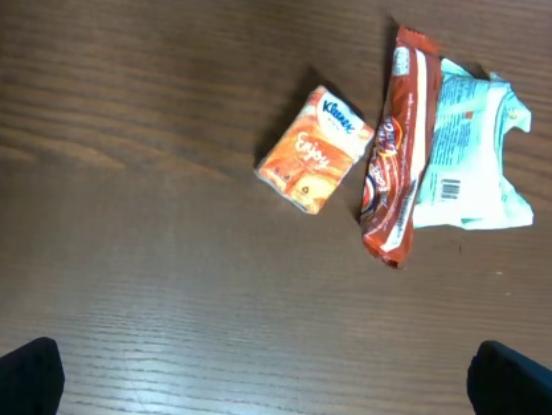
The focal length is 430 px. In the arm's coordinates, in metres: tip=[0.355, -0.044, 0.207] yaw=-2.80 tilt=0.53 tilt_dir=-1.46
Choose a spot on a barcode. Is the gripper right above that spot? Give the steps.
Barcode: at (449, 183)
Spot straight below the gripper: (220, 277)
Error right in the image ≈ 0.155 m
Error up in the image ≈ 0.067 m
Image right, in the arm's axes = (cos(yaw), sin(yaw)) = (cos(-2.80), sin(-2.80)) = (-0.942, -0.335)
Image up, in the arm's axes = (-sin(yaw), cos(yaw)) = (0.335, -0.942)
Move = error right × image right + error up × image up = 0.155 × (-0.942, -0.335) + 0.067 × (0.335, -0.942) = (-0.124, -0.115) m
Target = tip + move = (0.355, -0.044) + (-0.124, -0.115) = (0.231, -0.159) m
Distance to move = √((-0.124)² + (-0.115)²) = 0.169 m
Lined up (within 0.02 m)? 0.169 ≥ 0.02, so no
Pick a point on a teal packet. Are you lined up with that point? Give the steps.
Teal packet: at (469, 199)
Spot straight below the gripper: (220, 277)
Error right in the image ≈ 0.167 m
Error up in the image ≈ 0.056 m
Image right, in the arm's axes = (cos(yaw), sin(yaw)) = (cos(-2.80), sin(-2.80)) = (-0.942, -0.335)
Image up, in the arm's axes = (-sin(yaw), cos(yaw)) = (0.335, -0.942)
Move = error right × image right + error up × image up = 0.167 × (-0.942, -0.335) + 0.056 × (0.335, -0.942) = (-0.139, -0.109) m
Target = tip + move = (0.355, -0.044) + (-0.139, -0.109) = (0.216, -0.153) m
Distance to move = √((-0.139)² + (-0.109)²) = 0.177 m
Lined up (within 0.02 m)? 0.177 ≥ 0.02, so no
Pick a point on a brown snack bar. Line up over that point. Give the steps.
Brown snack bar: at (405, 131)
Spot straight below the gripper: (220, 277)
Error right in the image ≈ 0.124 m
Error up in the image ≈ 0.102 m
Image right, in the arm's axes = (cos(yaw), sin(yaw)) = (cos(-2.80), sin(-2.80)) = (-0.942, -0.335)
Image up, in the arm's axes = (-sin(yaw), cos(yaw)) = (0.335, -0.942)
Move = error right × image right + error up × image up = 0.124 × (-0.942, -0.335) + 0.102 × (0.335, -0.942) = (-0.083, -0.138) m
Target = tip + move = (0.355, -0.044) + (-0.083, -0.138) = (0.272, -0.182) m
Distance to move = √((-0.083)² + (-0.138)²) = 0.161 m
Lined up before moving (within 0.02 m)? 0.161 ≥ 0.02, so no
